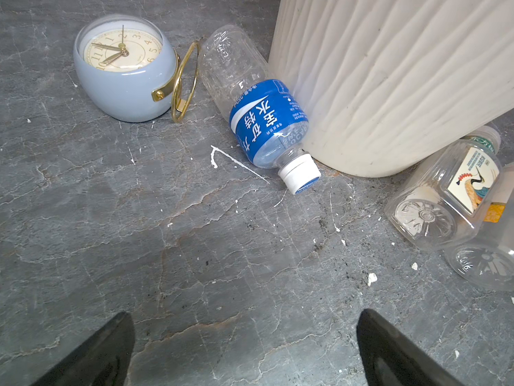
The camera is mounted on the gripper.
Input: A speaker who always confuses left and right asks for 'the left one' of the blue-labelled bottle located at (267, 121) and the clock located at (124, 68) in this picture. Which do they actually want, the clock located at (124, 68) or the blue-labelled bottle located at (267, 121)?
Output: the blue-labelled bottle
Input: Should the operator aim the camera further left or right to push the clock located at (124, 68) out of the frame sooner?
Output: right
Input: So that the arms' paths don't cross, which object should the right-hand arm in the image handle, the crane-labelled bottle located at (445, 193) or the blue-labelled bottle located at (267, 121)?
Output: the crane-labelled bottle
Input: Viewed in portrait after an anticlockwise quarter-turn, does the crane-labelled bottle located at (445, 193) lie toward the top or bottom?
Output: top
